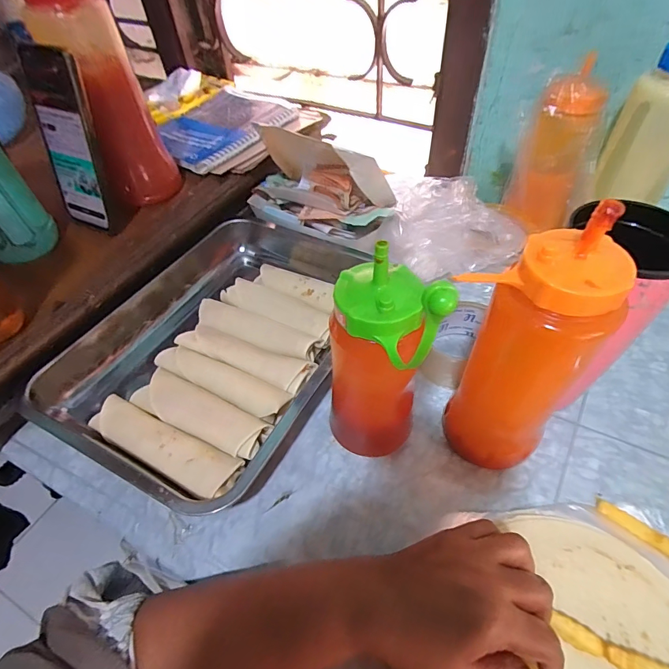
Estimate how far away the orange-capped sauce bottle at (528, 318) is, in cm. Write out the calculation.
Edge pixels: (618, 200), (449, 445)
Actual size across the line of sight: about 22.2 cm
Size in the image = sqrt((618 - 449)^2 + (445 - 200)^2) = 298 px
Focal length: about 400 px
Distance = focal length * actual size / size in the image = 400 * 22.2 / 298 = 29.8 cm
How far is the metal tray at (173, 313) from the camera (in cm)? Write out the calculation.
Edge pixels: (289, 229), (122, 480)
Actual size across the line of sight: about 34.4 cm
Size in the image = sqrt((289 - 122)^2 + (480 - 229)^2) = 301 px
Distance = focal length * actual size / size in the image = 400 * 34.4 / 301 = 45.7 cm
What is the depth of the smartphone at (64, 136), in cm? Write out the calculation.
Edge pixels: (41, 45), (93, 227)
Actual size across the line of sight: about 19.3 cm
Size in the image = sqrt((93 - 41)^2 + (227 - 45)^2) = 189 px
Distance = focal length * actual size / size in the image = 400 * 19.3 / 189 = 40.8 cm
